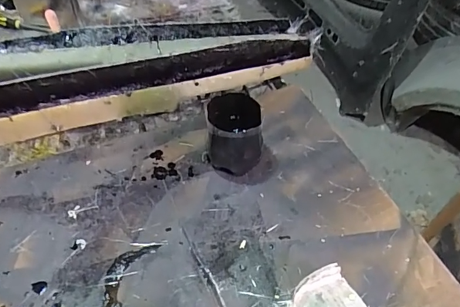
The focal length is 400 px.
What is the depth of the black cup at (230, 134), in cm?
73.8
